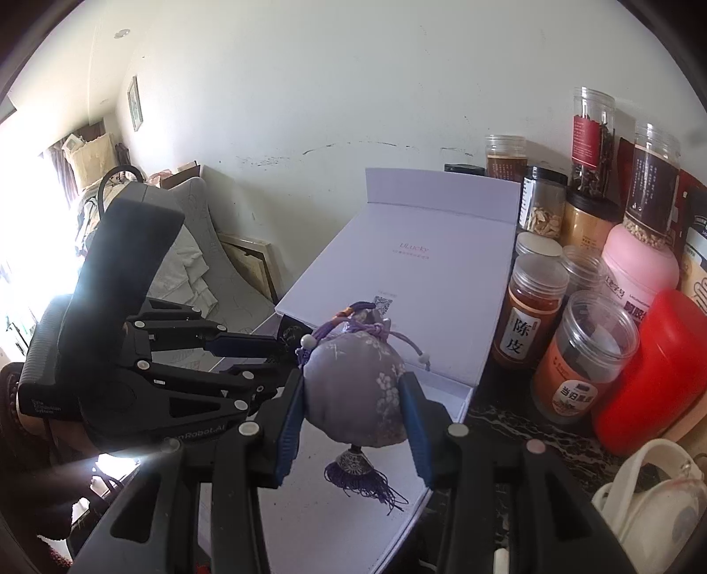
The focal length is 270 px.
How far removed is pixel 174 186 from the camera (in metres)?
0.760

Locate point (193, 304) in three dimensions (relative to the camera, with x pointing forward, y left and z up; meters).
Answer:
(0.752, 0.497, 0.001)

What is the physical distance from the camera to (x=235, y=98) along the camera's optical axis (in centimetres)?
53.9

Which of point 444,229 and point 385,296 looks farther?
point 444,229

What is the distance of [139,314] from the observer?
0.445 feet

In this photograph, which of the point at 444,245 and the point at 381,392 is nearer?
the point at 381,392

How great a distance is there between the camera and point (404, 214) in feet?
1.176

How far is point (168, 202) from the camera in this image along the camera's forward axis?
73mm

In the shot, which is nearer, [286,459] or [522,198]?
[286,459]

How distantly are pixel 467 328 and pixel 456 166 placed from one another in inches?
8.91

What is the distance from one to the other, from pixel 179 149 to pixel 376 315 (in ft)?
4.192

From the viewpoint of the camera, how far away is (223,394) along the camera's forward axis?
12.9 centimetres

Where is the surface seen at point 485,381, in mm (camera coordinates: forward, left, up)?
(261, -145, -83)

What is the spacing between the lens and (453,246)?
294 millimetres

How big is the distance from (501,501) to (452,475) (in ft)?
0.598

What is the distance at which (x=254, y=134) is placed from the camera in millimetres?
583

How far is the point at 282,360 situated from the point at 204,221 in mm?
786

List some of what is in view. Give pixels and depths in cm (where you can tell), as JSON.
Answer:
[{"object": "orange-filled jar", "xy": [579, 353], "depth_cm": 16.2}, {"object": "purple embroidered sachet", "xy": [354, 375], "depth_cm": 11.3}, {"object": "pink tub", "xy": [636, 261]}, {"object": "red canister", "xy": [654, 375]}, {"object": "white wall", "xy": [309, 88], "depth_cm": 41.6}]
